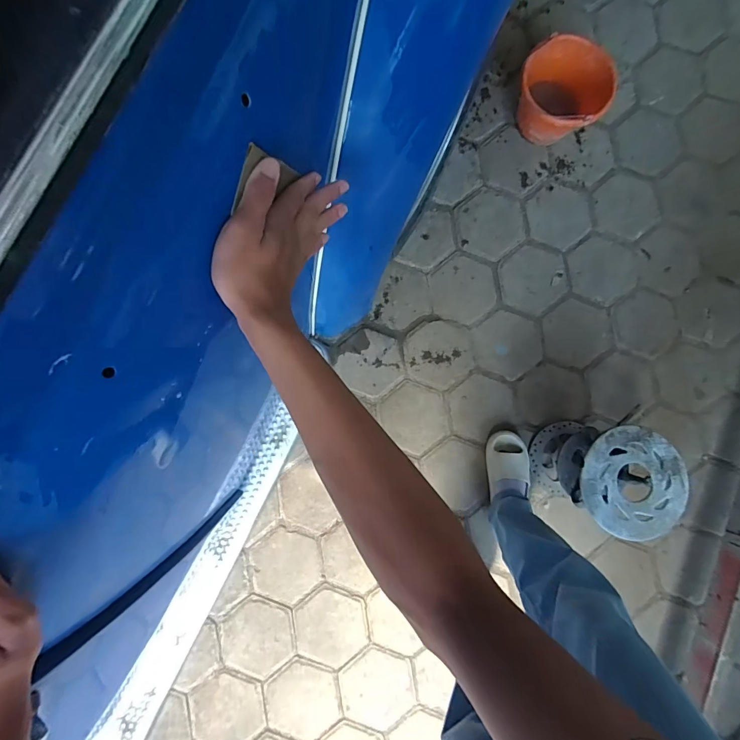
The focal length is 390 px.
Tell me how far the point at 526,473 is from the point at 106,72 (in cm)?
112.8

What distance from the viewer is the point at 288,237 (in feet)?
1.09

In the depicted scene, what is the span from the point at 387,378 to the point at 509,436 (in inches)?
14.55

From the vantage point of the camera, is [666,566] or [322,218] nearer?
[322,218]

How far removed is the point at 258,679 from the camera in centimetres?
104.6

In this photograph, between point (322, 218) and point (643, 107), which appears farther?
point (643, 107)

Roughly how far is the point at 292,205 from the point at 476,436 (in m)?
0.91

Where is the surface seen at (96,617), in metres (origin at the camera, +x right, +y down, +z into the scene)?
(-0.261, 0.236, 0.374)

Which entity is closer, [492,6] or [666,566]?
[492,6]

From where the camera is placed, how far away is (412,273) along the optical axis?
1133mm

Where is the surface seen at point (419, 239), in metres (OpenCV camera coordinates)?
(0.145, -0.379, 1.134)

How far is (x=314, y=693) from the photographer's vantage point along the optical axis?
1.04 metres

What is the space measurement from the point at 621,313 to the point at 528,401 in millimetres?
369

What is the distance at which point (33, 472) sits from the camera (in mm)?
244

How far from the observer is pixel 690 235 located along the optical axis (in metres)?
1.18

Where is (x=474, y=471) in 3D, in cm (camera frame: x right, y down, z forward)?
(29.4, 28.5, 109.8)

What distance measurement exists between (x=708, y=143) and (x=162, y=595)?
175.9 centimetres

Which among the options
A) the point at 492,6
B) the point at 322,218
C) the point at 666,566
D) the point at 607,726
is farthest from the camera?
the point at 666,566

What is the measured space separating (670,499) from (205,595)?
1025mm

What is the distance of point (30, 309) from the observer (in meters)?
0.21

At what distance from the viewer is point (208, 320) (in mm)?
329

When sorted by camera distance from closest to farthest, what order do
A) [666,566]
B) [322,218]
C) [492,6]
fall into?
[322,218] → [492,6] → [666,566]

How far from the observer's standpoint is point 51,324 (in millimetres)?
222
